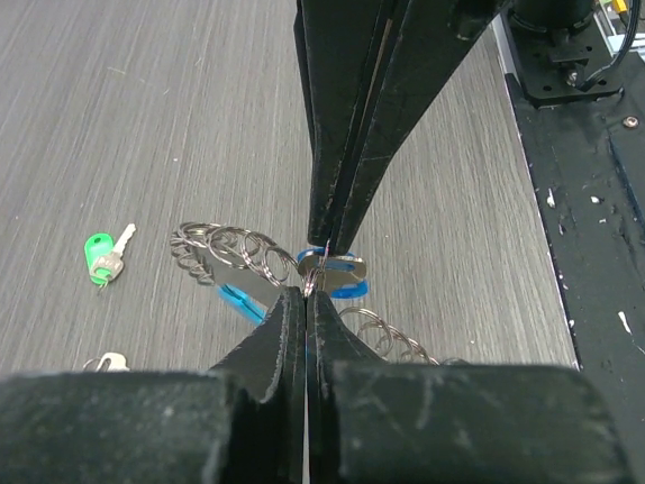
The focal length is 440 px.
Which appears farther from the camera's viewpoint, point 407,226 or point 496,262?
point 407,226

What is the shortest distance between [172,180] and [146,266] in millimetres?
82

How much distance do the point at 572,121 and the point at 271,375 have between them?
35.2 cm

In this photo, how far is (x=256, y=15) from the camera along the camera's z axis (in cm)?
47.6

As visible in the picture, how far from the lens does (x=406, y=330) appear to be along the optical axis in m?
0.28

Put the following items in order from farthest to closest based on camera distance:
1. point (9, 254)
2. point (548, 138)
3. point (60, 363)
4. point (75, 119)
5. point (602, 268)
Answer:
1. point (75, 119)
2. point (9, 254)
3. point (548, 138)
4. point (60, 363)
5. point (602, 268)

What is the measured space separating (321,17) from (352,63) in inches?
0.46

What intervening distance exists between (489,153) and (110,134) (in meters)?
0.34

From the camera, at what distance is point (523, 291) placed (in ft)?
0.93

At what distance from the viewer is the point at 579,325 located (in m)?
0.27

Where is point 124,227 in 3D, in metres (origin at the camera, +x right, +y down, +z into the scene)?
(-0.164, -0.012, 0.360)

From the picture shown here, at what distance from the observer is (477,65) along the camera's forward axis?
0.39 meters

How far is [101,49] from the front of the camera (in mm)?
491

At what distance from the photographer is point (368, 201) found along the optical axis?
12.3 cm

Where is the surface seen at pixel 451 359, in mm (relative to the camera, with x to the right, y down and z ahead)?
(78, 72, 268)

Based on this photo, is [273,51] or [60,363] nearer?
[60,363]

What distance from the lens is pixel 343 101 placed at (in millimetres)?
103

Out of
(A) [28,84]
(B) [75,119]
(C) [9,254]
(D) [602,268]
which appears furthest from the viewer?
(A) [28,84]

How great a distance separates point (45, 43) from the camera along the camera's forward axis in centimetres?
51.6

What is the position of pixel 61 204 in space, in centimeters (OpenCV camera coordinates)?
(-23.1, -3.3, 38.3)

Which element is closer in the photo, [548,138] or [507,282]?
[507,282]

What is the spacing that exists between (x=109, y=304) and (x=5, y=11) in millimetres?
500

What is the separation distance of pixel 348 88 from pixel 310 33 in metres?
0.01
